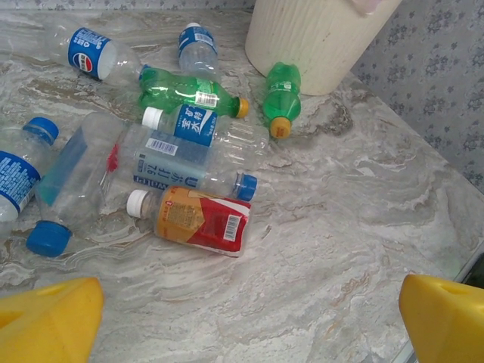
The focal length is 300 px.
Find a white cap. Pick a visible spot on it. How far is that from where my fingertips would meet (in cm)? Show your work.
Where the fingertips would meet: at (249, 293), depth ≈ 9.3 cm
White cap: at (137, 197), depth ≈ 31.5 cm
Forward = object depth - fingertip depth = 31.5 - 9.3 = 22.2 cm
Right of the fingertips ≈ -11.7 cm
Down from the fingertips ≈ -1.9 cm
Total distance = √(forward² + right² + down²) = √(22.2² + (-11.7)² + (-1.9)²) = 25.2 cm
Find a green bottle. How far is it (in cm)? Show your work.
Position in the image: (281, 107)
Opposite edges: (265, 100), (299, 100)
Span in pixels = 299 - 265 = 34 px
True span ≈ 5.5 cm
Depth = focal length × true span / span in pixels = 300 × 5.5 / 34 = 48.5 cm
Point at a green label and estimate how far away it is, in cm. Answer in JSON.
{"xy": [286, 86], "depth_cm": 47.1}
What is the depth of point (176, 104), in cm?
39.5
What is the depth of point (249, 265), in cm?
34.2
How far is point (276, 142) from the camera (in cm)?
47.9
